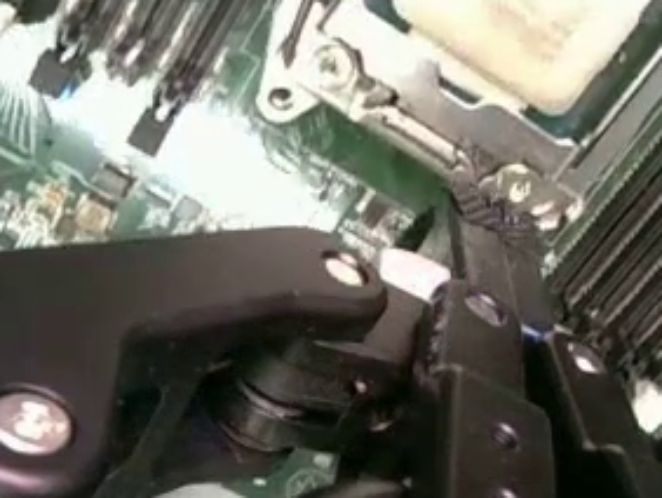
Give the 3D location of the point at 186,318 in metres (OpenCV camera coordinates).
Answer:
(-0.014, 0.007, 0.091)

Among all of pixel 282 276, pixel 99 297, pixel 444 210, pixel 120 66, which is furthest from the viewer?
pixel 120 66

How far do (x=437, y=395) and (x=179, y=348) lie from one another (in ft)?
0.09

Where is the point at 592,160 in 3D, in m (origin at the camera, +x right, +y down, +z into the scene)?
(0.056, -0.019, 0.196)

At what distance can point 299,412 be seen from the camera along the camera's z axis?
4.46 inches

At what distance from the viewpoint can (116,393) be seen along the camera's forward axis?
3.04 inches

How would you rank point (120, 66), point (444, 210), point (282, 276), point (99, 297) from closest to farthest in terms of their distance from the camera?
point (99, 297) < point (282, 276) < point (444, 210) < point (120, 66)

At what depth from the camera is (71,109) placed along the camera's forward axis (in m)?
0.20

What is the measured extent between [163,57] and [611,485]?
0.13m

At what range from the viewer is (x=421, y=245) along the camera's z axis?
0.16m

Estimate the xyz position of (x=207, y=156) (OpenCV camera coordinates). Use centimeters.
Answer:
(-2.6, -1.9, 20.3)

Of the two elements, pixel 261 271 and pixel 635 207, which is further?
pixel 635 207

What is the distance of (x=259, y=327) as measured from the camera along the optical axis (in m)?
0.10

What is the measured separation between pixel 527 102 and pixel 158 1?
0.247 feet

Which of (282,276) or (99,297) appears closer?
(99,297)

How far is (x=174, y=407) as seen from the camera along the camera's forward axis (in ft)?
0.33

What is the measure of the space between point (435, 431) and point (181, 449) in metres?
0.03

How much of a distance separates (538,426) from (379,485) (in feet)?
0.07

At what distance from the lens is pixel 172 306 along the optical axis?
0.299ft

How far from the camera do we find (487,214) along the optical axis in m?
0.16

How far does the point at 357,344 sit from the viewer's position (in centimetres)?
11.5

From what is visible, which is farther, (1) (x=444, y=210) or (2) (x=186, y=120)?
(2) (x=186, y=120)

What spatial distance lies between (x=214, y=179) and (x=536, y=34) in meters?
0.07
